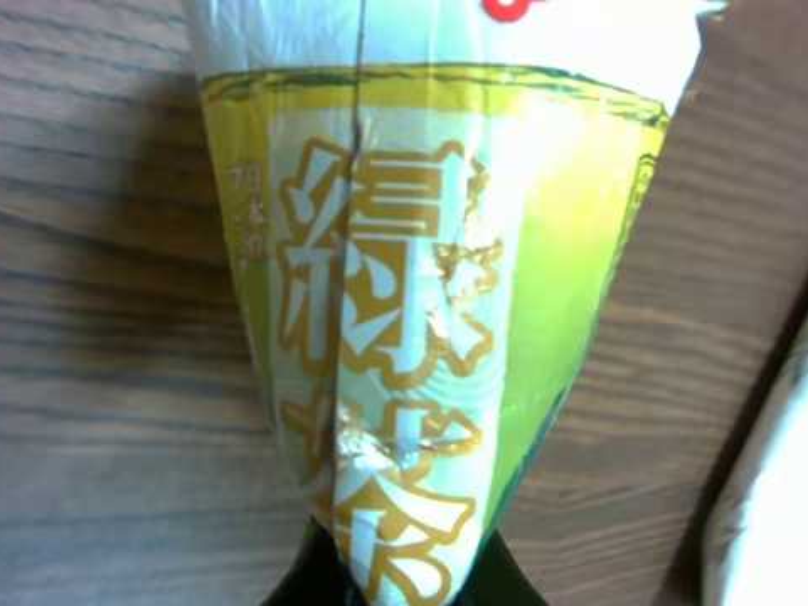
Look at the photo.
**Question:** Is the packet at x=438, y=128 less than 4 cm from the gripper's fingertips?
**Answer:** no

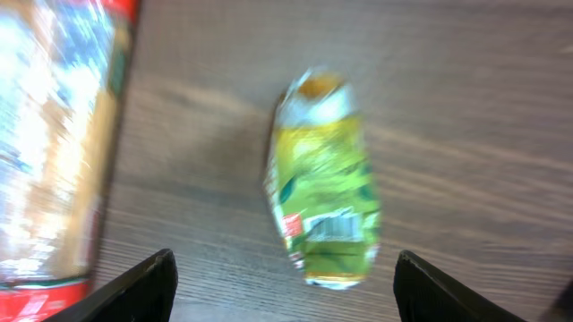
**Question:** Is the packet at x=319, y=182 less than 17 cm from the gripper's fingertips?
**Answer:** yes

